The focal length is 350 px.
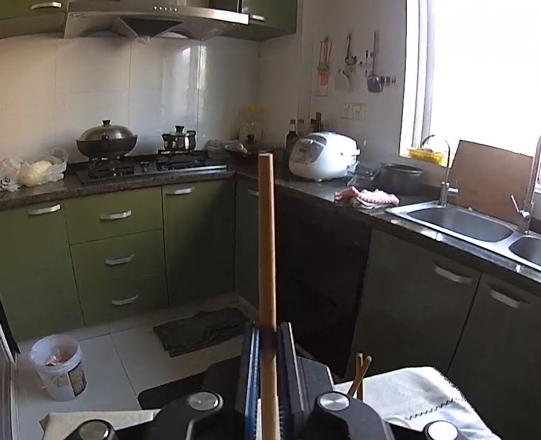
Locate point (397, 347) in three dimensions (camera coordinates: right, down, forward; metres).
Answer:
(0.432, 0.424, 1.064)

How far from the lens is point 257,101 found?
7.720 ft

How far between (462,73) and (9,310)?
7.975ft

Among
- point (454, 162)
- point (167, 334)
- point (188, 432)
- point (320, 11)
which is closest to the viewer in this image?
point (188, 432)

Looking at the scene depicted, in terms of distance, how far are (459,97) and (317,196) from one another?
883 mm

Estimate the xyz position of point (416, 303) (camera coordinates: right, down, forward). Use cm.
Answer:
(45.3, 24.9, 98.6)

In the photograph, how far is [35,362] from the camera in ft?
3.560

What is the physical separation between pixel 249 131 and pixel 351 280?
52.79 inches

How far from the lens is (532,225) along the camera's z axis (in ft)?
3.502

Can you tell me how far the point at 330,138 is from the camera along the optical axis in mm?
1561

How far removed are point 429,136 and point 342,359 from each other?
41.90 inches

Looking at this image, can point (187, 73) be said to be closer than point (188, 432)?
No

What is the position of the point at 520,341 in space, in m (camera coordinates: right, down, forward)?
(0.653, 0.299, 0.693)

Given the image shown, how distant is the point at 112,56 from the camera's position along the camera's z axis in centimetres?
174.5

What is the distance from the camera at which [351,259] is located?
1.201 meters

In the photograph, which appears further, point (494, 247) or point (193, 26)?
point (193, 26)

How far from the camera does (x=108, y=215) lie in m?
1.481

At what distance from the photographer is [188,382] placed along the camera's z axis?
1379mm

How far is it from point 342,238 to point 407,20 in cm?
116.2

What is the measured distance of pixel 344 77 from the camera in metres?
1.811

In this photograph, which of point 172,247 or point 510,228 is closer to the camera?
point 510,228

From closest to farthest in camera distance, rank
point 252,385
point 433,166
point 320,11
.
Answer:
point 252,385
point 433,166
point 320,11

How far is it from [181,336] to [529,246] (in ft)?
5.296
